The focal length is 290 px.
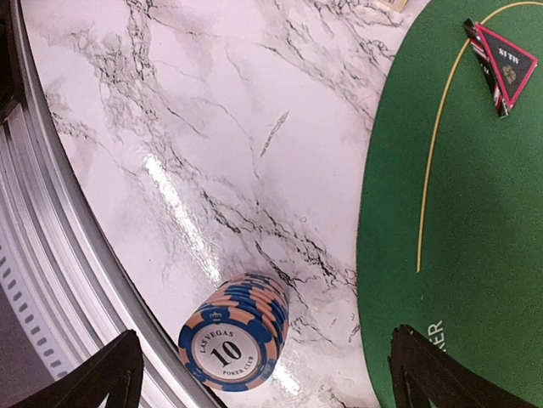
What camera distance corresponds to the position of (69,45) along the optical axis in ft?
0.55

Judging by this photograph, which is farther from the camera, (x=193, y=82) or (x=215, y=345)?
(x=193, y=82)

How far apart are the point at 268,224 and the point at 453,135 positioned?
0.12 m

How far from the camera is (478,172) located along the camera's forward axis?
0.14 m

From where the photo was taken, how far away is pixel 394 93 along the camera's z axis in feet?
0.49

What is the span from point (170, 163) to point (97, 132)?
0.194 ft

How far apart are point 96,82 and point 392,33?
19.5 cm

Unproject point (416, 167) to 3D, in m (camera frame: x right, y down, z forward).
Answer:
(0.085, -0.019, 0.149)

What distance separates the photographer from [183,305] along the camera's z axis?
163mm

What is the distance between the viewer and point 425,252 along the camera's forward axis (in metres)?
0.15

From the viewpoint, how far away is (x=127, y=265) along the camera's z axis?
0.540 ft

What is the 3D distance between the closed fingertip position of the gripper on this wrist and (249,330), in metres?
0.01

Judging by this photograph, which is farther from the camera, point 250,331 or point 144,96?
point 144,96

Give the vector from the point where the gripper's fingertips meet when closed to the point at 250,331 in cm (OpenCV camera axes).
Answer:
(-0.6, -0.4, 0.8)

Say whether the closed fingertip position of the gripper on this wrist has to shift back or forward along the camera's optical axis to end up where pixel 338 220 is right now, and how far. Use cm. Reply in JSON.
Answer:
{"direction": "forward", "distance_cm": 6.1}

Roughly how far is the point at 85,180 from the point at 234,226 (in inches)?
4.11

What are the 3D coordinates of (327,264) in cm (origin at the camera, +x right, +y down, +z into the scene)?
(3.4, 3.4, 15.6)

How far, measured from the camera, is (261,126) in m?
0.16

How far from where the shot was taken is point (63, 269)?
6.76 inches

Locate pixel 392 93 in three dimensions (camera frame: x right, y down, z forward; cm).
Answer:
(7.3, -6.2, 14.9)

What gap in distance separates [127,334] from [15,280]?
18.5 centimetres

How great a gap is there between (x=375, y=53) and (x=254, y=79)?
2.91 inches

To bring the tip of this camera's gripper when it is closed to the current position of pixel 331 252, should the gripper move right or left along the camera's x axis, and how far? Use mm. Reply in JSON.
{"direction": "right", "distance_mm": 35}

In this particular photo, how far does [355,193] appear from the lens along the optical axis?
154 mm
